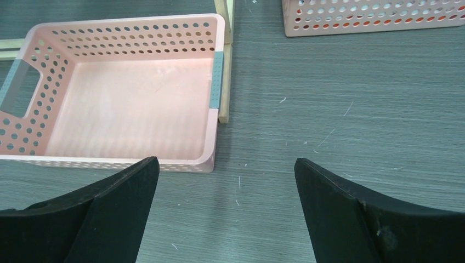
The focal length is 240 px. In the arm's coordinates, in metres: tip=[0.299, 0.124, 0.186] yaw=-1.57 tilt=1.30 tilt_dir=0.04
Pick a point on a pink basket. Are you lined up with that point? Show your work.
Pink basket: at (125, 105)
Where the gripper would land, going straight down: (244, 202)
Gap right in the image ≈ -0.187 m
Gap up in the image ≈ 0.153 m
Image right, in the arm's axes = (cos(yaw), sin(yaw)) = (cos(-1.57), sin(-1.57)) = (0.001, -1.000)
Image up, in the arm's axes = (-sin(yaw), cos(yaw)) = (1.000, 0.001)
Move = gap right × image right + gap up × image up = -0.187 × (0.001, -1.000) + 0.153 × (1.000, 0.001) = (0.153, 0.187) m
Goal = tip + move = (0.299, 0.124) + (0.153, 0.187) = (0.452, 0.311) m
Length of the move = √(0.153² + 0.187²) = 0.242 m
Lined up (within 0.02 m)? 0.242 ≥ 0.02, so no
